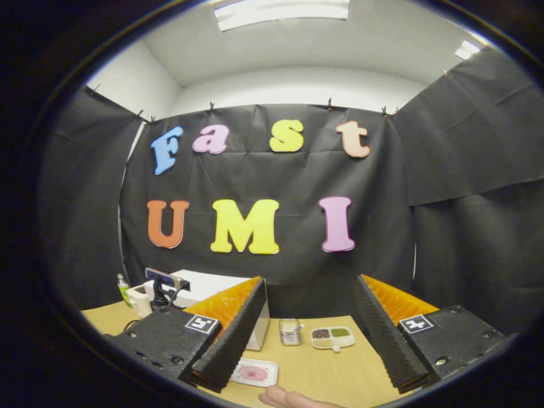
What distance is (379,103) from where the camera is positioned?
1.005m

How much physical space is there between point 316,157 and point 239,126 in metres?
0.506

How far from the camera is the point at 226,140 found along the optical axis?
0.971m

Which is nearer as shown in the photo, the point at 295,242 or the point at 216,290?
the point at 216,290

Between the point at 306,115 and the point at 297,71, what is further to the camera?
the point at 297,71

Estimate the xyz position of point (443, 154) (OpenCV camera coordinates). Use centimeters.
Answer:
(73.5, -26.2, 50.1)

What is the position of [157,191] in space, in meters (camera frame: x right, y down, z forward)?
(-0.683, -0.084, 0.920)

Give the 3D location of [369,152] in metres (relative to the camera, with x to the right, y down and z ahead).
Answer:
(0.512, -0.323, 0.841)

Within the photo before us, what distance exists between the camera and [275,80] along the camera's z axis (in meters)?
1.183

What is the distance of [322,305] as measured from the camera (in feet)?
2.394

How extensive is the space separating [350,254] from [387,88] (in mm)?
1615

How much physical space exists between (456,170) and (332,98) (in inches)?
37.61

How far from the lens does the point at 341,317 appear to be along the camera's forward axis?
64.4 centimetres

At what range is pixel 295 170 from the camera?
89.1 cm

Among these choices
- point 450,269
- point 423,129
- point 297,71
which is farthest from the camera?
point 297,71

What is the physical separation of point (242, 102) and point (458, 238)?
1.522 metres

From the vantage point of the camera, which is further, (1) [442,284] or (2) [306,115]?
(2) [306,115]

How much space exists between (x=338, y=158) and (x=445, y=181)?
0.548 metres

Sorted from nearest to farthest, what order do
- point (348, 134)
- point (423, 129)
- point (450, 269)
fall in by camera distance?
point (450, 269) < point (423, 129) < point (348, 134)

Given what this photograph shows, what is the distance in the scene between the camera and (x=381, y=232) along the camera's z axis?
0.749 m

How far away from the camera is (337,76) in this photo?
115.3 cm

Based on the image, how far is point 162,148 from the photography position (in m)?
0.962

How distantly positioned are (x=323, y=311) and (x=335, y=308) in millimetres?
62
